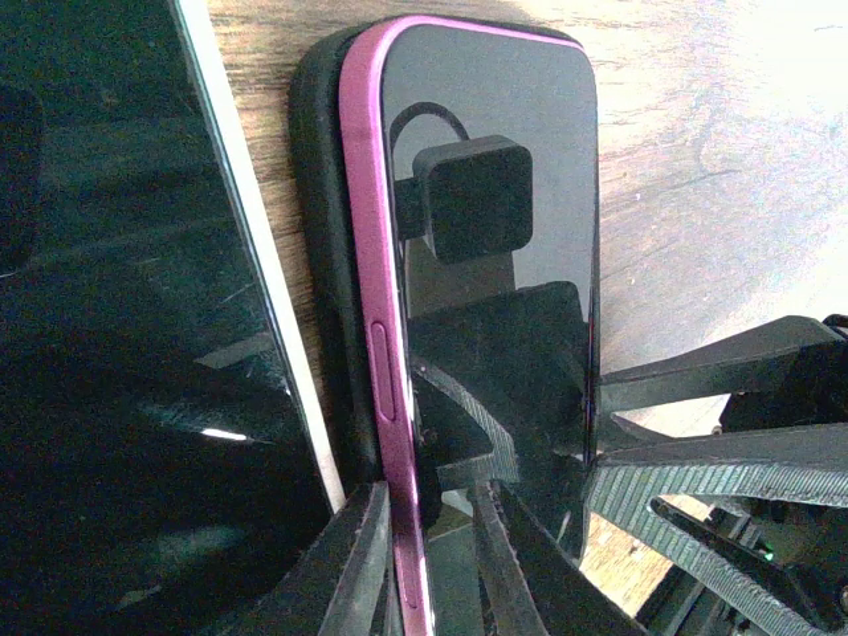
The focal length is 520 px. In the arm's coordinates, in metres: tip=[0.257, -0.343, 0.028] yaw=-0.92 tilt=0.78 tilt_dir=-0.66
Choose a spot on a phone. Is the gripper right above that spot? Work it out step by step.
Phone: at (469, 118)
Going straight down, the gripper lands at: (421, 505)
Offset right in the picture: about 0.015 m
Offset up in the picture: about 0.069 m
Picture right, in the arm's axes = (cos(yaw), sin(yaw)) = (cos(-0.92), sin(-0.92)) = (0.606, -0.796)
Picture up, in the arm's axes = (-sin(yaw), cos(yaw)) = (0.796, 0.606)
Move = offset right * picture right + offset up * picture up = 0.015 * (0.606, -0.796) + 0.069 * (0.796, 0.606) = (0.064, 0.030) m
Goal = tip + move = (0.257, -0.343) + (0.064, 0.030) = (0.321, -0.313) m
Length of the move = sqrt(0.064^2 + 0.030^2) = 0.071 m
Lined up (within 0.02 m)? 0.071 >= 0.02, so no
